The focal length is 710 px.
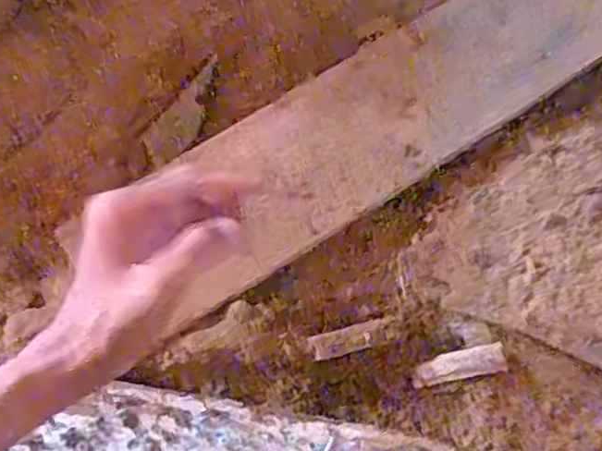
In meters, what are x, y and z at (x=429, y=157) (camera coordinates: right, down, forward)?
(0.103, -0.054, 0.570)

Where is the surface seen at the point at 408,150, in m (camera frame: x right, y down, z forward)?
(0.086, -0.060, 0.568)

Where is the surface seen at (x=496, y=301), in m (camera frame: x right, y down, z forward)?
(0.147, 0.058, 0.538)

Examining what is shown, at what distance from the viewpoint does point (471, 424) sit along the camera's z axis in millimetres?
542

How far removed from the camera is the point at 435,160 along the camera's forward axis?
57.1cm

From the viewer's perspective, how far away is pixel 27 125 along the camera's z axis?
574 millimetres

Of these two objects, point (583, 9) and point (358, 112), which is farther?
point (583, 9)

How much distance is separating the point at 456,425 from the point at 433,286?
10.8 cm

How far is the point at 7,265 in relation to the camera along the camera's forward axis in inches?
21.25

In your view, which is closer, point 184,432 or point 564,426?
point 184,432

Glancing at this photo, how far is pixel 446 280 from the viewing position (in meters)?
0.55

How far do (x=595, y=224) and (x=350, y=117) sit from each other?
0.21 m

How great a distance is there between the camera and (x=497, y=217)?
56.4 centimetres

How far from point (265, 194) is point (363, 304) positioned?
0.368 feet

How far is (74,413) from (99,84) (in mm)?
261

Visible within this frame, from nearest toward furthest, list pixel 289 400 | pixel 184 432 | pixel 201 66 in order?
pixel 184 432, pixel 289 400, pixel 201 66

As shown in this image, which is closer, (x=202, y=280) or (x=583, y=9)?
(x=202, y=280)

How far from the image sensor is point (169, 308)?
511 millimetres

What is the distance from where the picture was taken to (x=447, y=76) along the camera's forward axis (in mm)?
585

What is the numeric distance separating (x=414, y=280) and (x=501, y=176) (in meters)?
0.11

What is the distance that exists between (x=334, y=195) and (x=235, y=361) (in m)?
0.15

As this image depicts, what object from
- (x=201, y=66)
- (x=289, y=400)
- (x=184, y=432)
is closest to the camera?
(x=184, y=432)

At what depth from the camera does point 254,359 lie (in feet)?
1.70
